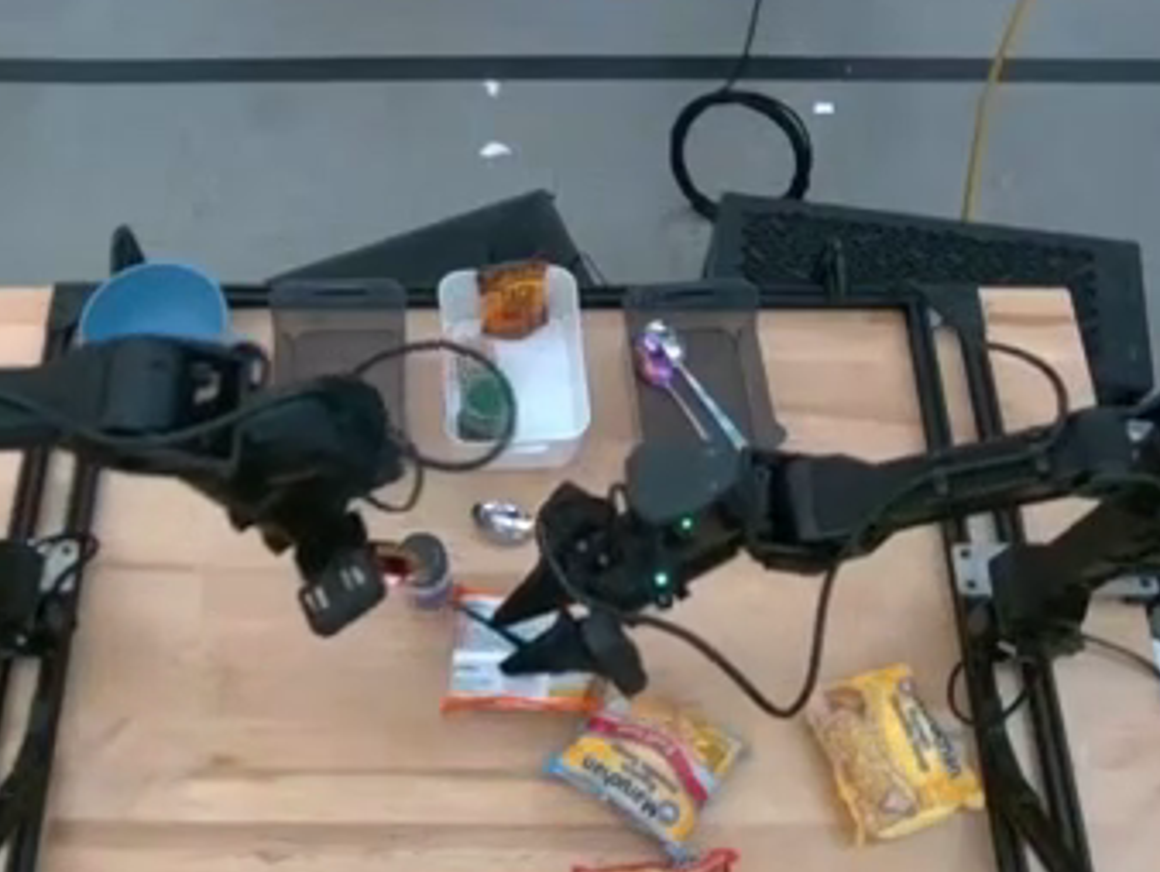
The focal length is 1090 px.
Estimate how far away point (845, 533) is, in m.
0.727
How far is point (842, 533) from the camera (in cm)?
72.8
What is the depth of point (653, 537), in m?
0.780
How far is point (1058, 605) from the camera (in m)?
0.878
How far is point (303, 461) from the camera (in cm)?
63.5
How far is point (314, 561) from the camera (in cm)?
73.8
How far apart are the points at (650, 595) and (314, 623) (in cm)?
24.3
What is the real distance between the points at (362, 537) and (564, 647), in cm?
16.6
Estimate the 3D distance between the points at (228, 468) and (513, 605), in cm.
29.9
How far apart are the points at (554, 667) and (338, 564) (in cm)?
18.4
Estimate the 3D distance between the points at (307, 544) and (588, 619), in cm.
19.8
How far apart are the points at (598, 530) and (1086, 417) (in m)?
0.310
